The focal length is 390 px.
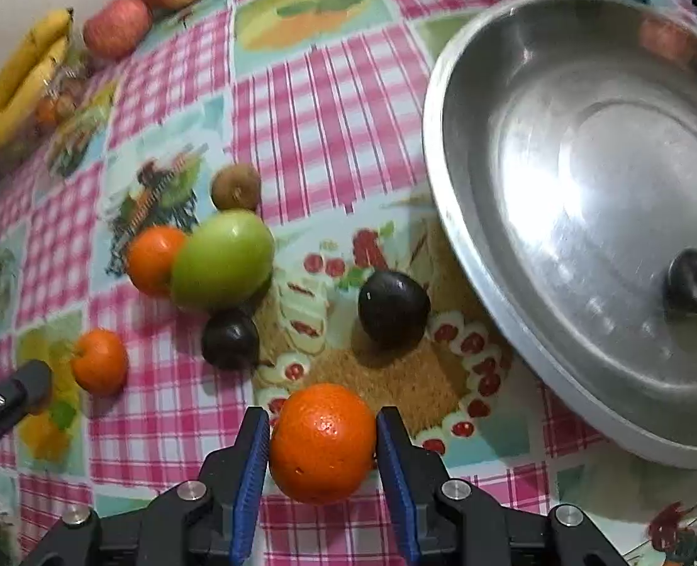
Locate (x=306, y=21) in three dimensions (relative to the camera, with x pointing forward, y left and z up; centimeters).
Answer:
(23.1, 2.6, 19.0)

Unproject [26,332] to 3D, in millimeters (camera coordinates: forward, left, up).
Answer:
(238, 269, -35)

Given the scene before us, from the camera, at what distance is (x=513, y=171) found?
0.517ft

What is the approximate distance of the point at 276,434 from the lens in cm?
10.4

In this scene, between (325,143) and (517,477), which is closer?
(517,477)

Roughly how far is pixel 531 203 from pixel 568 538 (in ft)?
0.439

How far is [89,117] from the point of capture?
29.5 centimetres

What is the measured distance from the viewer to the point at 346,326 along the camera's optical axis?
162 millimetres

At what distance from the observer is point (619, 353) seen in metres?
0.125

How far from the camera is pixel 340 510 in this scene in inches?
5.43

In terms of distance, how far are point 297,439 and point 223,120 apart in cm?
20.5

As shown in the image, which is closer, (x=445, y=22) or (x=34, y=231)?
(x=445, y=22)

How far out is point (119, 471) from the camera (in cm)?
17.3

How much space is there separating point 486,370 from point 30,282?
353 mm

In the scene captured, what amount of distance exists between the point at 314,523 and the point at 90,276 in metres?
0.215

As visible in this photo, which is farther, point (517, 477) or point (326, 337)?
point (326, 337)

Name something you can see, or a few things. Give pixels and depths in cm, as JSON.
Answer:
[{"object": "steel bowl", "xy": [452, 188], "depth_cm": 13.1}, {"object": "orange", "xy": [323, 443], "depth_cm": 9.8}]

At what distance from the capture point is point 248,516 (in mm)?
69
